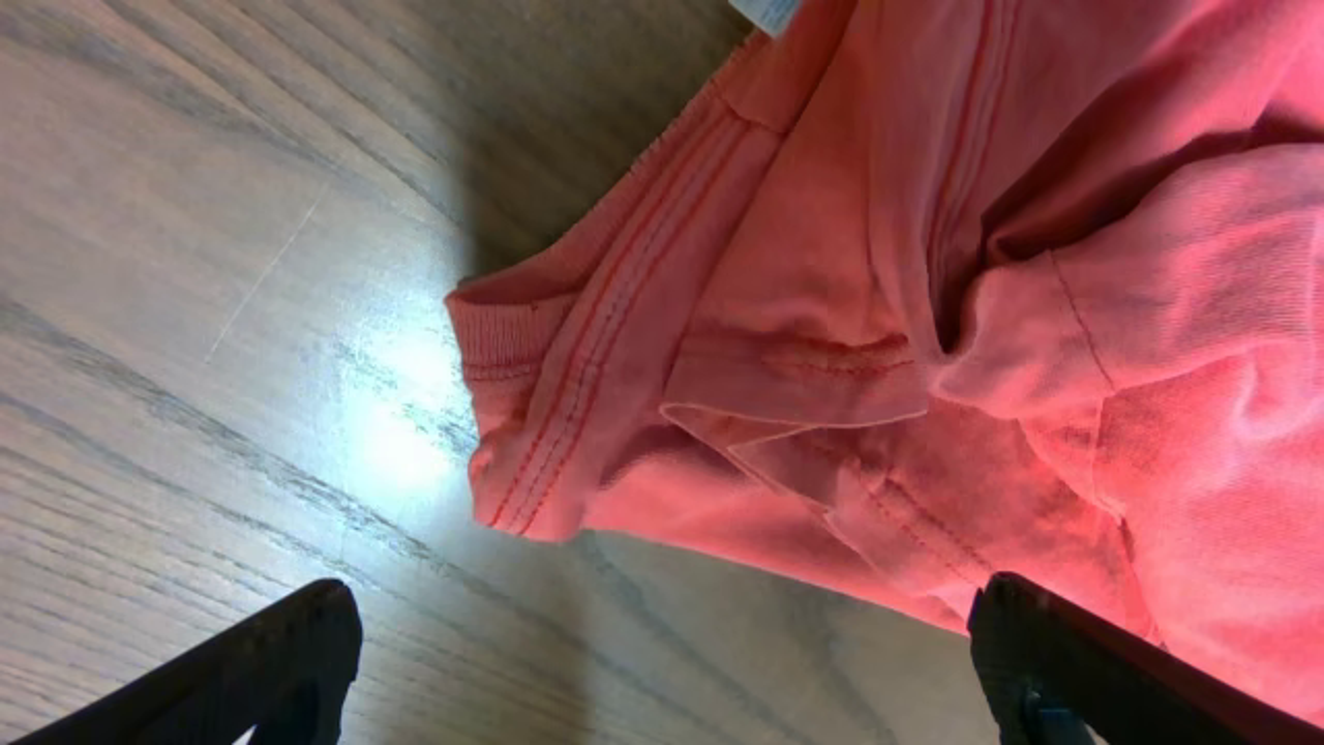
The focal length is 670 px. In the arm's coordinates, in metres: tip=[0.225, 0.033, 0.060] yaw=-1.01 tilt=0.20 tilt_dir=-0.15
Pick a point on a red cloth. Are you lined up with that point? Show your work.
Red cloth: pixel (903, 354)
Spot straight below the gripper: (628, 438)
Gap right in the picture ≈ 0.060 m
Gap up in the picture ≈ 0.022 m
Picture right, in the arm's axes = (cos(yaw), sin(yaw)) = (cos(-1.01), sin(-1.01)) = (0.532, -0.847)
Picture up, in the arm's axes = (-sin(yaw), cos(yaw)) = (0.847, 0.532)
Move = gap right * picture right + gap up * picture up = 0.060 * (0.532, -0.847) + 0.022 * (0.847, 0.532) = (0.051, -0.039) m
New position = tip + move = (0.225, 0.033) + (0.051, -0.039) = (0.276, -0.006) m
Length of the move = sqrt(0.051^2 + (-0.039)^2) = 0.064 m
Lined up (within 0.02 m)? 0.064 >= 0.02, so no
